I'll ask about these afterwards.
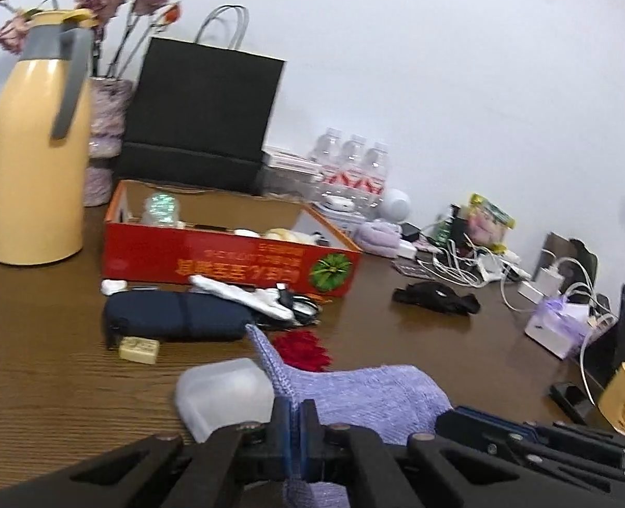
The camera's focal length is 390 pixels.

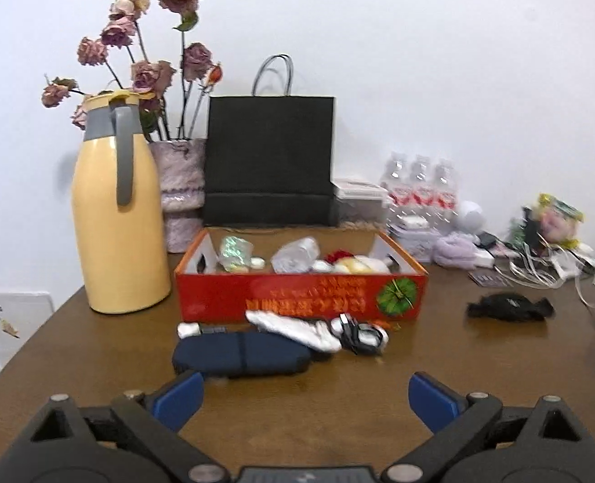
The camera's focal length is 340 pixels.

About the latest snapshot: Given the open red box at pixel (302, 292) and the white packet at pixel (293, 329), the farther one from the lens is the open red box.
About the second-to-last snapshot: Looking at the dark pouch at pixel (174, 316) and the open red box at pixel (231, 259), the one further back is the open red box.
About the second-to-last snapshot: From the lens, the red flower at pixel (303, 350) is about 0.332 m away.
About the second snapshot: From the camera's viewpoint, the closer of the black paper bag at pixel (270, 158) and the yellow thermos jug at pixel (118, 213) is the yellow thermos jug.
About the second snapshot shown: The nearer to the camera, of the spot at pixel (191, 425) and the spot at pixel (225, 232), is the spot at pixel (191, 425).
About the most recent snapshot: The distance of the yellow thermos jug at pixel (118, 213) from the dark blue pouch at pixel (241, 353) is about 0.247 m.
